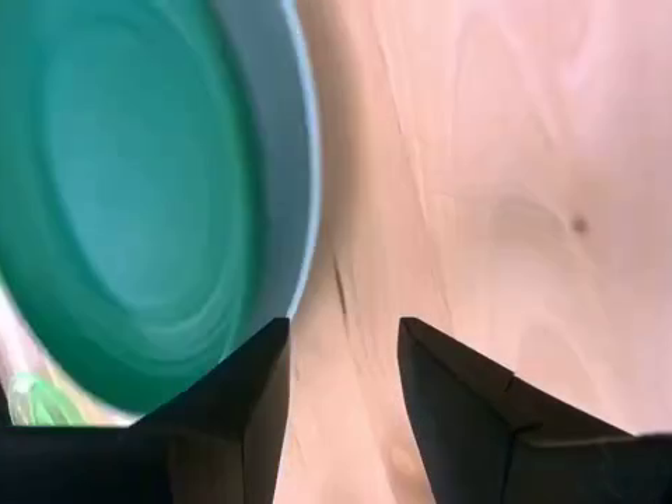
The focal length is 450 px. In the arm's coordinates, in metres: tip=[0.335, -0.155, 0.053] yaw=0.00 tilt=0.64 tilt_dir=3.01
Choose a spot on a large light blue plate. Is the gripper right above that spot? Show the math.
Large light blue plate: at (294, 168)
Where the gripper would land: (432, 274)
Offset right in the picture ≈ -0.052 m
Offset up in the picture ≈ 0.034 m
Picture right, in the arm's axes = (cos(yaw), sin(yaw)) = (cos(0.00), sin(0.00)) = (1.000, 0.000)
Picture up, in the arm's axes = (-sin(yaw), cos(yaw)) = (0.000, 1.000)
Move = offset right * picture right + offset up * picture up = -0.052 * (1.000, 0.000) + 0.034 * (0.000, 1.000) = (-0.052, 0.034) m
New position = tip + move = (0.335, -0.155) + (-0.052, 0.034) = (0.283, -0.121) m
Length of the move = sqrt((-0.052)^2 + 0.034^2) = 0.062 m
Lined up (within 0.02 m)? 0.062 >= 0.02, so no
